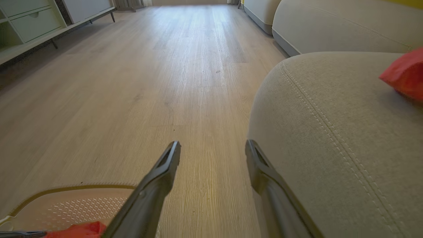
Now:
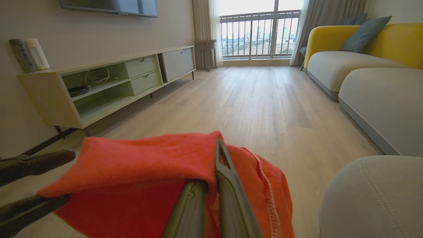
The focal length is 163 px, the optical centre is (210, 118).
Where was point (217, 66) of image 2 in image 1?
[145, 5]
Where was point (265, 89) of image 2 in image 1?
[202, 28]
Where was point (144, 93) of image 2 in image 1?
[39, 39]
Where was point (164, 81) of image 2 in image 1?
[69, 22]
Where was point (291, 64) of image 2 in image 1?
[229, 2]
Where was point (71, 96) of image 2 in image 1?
out of view
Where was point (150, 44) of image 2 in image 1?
out of view
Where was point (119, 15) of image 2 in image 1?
out of view
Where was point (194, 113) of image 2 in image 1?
[117, 60]
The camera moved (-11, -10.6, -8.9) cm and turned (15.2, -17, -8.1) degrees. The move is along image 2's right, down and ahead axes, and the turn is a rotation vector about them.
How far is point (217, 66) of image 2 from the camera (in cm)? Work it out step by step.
In image 1: (145, 5)
Lens distortion: small
With the camera's turn undone = (145, 5) rotated by (-15.2, 17, 8.1) degrees = (212, 61)
Disparity in x = 212 − 217 = -5 px, too small to triangulate
Depth by eye ≈ 375.9 cm
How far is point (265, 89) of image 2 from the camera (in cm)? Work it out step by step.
In image 1: (202, 28)
Lens distortion: small
With the camera's turn undone = (202, 28) rotated by (-15.2, 17, 8.1) degrees = (259, 79)
Disparity in y = 79 − 89 = -10 px
Pixels from centre = 79 − 118 = -39 px
Depth = (focal length × move down − pixels from centre × move ahead) ÷ disparity = (163 × (-10.6) − (-39) × (-8.9)) ÷ (-10) = (-1727.8 − 347.1) ÷ (-10) = -2074.9 ÷ (-10) = 207.5 cm
